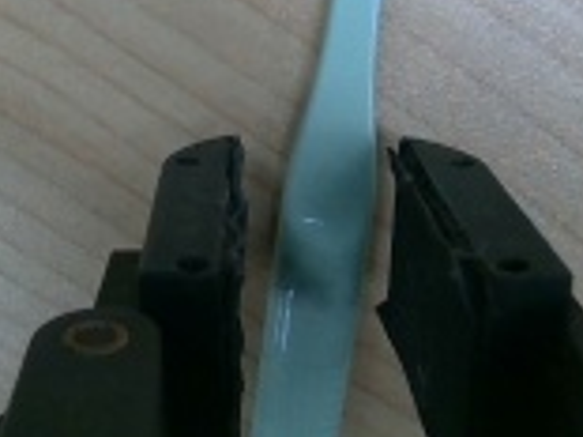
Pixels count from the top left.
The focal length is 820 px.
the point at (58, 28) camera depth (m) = 0.11
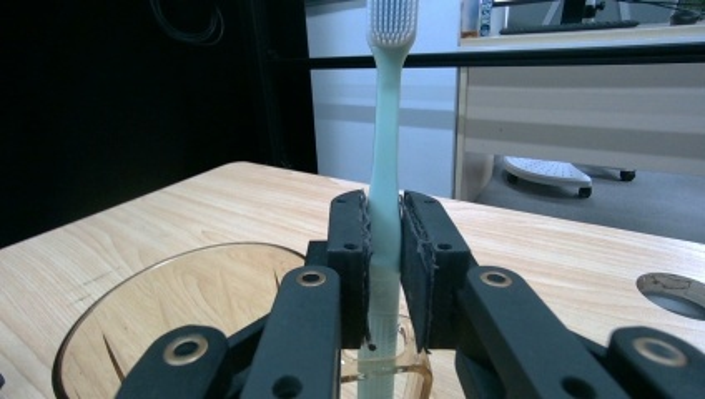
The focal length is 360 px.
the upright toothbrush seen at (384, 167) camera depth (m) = 0.10
